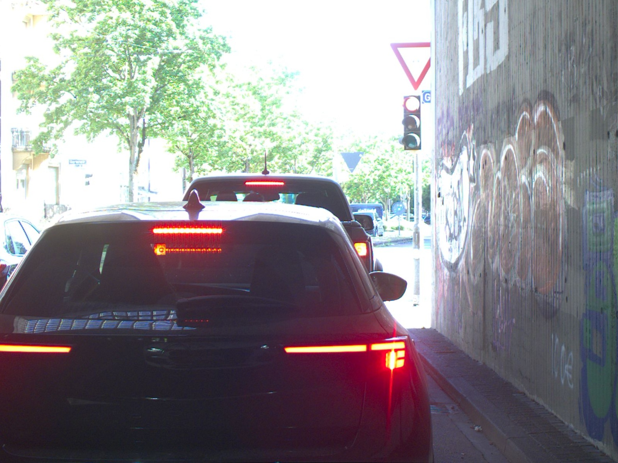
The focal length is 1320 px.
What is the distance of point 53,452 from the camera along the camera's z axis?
4.31 meters

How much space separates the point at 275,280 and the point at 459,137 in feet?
33.0

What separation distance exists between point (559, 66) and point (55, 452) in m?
5.68

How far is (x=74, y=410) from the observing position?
4342 millimetres

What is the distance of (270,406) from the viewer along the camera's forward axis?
4.30 metres

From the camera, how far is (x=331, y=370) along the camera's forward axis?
430cm

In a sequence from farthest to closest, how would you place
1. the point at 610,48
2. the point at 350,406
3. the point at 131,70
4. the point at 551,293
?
the point at 131,70 > the point at 551,293 > the point at 610,48 > the point at 350,406

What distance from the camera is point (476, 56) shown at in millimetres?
13158

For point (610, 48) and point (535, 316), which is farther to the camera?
point (535, 316)

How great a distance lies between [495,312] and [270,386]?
7.74 m

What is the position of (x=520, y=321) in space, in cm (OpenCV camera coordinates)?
(171, 72, 1069)

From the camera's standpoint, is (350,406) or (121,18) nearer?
(350,406)

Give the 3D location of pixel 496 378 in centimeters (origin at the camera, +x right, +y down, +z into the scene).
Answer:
(161, 125, 1135)

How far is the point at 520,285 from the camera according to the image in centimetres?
1065

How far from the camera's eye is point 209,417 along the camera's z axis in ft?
14.0

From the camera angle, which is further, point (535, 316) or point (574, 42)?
point (535, 316)

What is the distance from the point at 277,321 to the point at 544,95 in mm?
5662

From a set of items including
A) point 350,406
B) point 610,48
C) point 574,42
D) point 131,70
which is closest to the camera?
point 350,406

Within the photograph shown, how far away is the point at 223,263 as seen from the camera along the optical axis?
478 centimetres

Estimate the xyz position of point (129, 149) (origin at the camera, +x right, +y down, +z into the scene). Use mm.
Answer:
(-9131, -4133, 67477)

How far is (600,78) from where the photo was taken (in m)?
7.86

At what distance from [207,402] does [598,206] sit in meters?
4.26

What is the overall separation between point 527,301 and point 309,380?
630 centimetres
